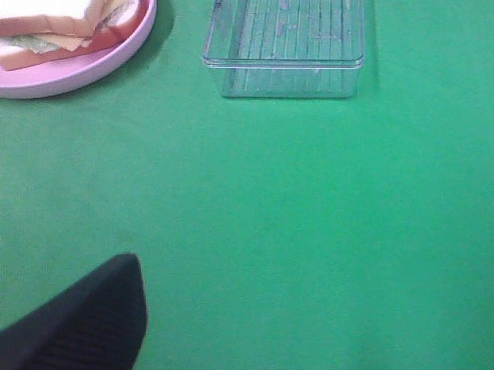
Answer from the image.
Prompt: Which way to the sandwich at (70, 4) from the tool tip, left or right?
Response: left

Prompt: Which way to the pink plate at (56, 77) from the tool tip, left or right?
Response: left

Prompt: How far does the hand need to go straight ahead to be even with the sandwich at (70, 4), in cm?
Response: 36.5cm

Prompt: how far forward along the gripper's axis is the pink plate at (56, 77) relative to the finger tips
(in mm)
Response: 322mm

